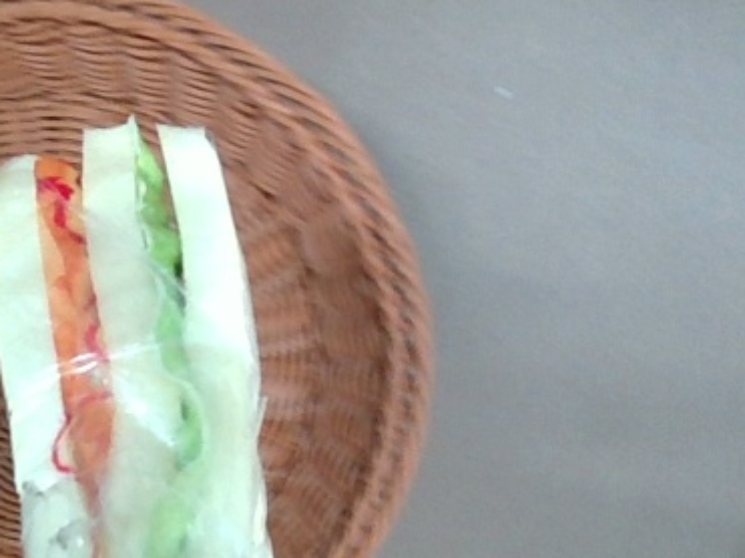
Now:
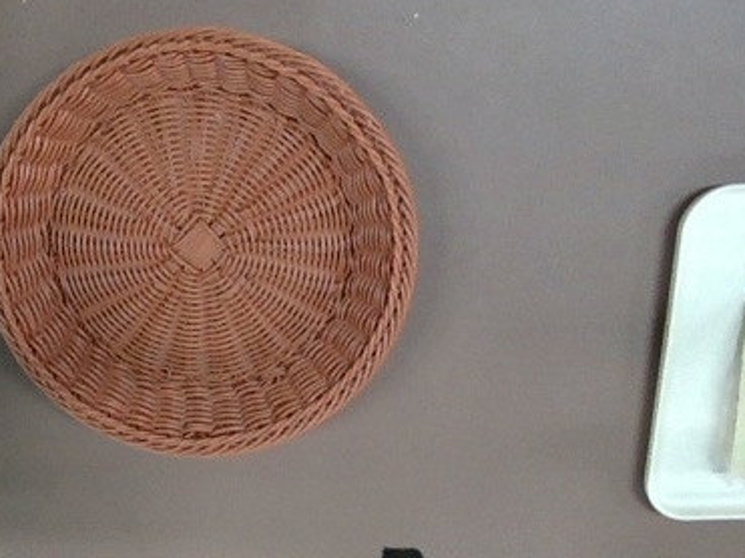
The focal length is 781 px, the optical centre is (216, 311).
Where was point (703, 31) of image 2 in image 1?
out of view
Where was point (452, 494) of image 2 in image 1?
out of view
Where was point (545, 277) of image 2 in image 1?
[589, 544]
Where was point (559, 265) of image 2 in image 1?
[615, 532]
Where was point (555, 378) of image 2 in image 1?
out of view
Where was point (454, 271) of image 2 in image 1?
[455, 497]
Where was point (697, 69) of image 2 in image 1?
out of view
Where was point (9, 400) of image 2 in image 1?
out of view
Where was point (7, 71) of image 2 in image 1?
out of view
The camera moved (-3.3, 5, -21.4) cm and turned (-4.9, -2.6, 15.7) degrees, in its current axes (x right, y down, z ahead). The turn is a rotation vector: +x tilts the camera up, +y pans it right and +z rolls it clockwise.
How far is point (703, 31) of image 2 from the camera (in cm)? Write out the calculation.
In image 1: out of view, so can't triangulate
Depth ≈ 52.1 cm
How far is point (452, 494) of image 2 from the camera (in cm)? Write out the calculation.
In image 1: out of view, so can't triangulate
Depth ≈ 62.8 cm
